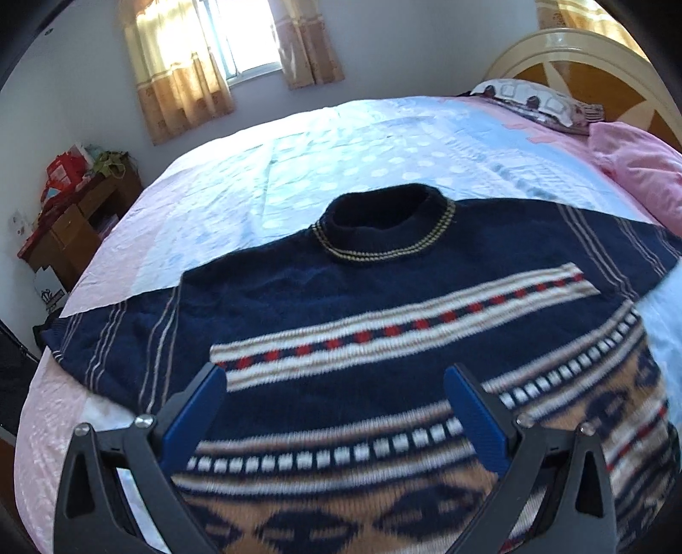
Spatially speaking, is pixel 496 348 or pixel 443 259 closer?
pixel 496 348

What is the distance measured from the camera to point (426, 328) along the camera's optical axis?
0.196m

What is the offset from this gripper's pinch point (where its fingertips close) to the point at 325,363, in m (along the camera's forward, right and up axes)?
(0.061, -0.006, -0.021)

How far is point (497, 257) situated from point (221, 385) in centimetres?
26.2

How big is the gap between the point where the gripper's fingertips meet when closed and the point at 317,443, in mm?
70

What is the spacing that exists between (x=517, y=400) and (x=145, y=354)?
352mm

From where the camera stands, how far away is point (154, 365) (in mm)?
217

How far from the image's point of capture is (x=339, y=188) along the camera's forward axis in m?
0.391

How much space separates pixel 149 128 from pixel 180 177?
1.494 metres

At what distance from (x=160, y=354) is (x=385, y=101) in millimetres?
1286

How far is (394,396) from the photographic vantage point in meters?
0.164

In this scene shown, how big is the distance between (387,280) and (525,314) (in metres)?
0.133

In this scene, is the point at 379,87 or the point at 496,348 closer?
the point at 496,348

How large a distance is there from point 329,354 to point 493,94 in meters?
1.313

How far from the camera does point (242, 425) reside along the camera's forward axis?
0.165m

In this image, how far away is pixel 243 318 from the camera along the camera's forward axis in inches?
9.30

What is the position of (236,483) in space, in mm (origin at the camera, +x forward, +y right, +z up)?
(133, -66, -132)

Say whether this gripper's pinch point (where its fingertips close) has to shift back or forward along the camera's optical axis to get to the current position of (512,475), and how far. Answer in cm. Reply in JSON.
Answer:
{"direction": "back", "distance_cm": 9.0}

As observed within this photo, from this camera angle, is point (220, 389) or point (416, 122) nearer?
point (220, 389)

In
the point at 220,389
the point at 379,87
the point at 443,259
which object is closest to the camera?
the point at 220,389

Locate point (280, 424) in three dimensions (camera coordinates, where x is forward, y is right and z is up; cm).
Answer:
(16.3, -3.7, -9.4)

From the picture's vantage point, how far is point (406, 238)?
0.872 ft

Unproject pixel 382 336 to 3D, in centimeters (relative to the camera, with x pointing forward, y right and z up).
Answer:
(19.9, 3.8, -3.7)

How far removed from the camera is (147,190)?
0.765 m

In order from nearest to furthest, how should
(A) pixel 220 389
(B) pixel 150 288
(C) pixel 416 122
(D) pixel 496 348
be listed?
(A) pixel 220 389, (D) pixel 496 348, (B) pixel 150 288, (C) pixel 416 122

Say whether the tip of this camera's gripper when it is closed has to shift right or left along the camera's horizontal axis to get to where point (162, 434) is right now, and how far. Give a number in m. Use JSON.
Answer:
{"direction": "left", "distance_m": 0.053}

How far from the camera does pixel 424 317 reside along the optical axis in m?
0.203
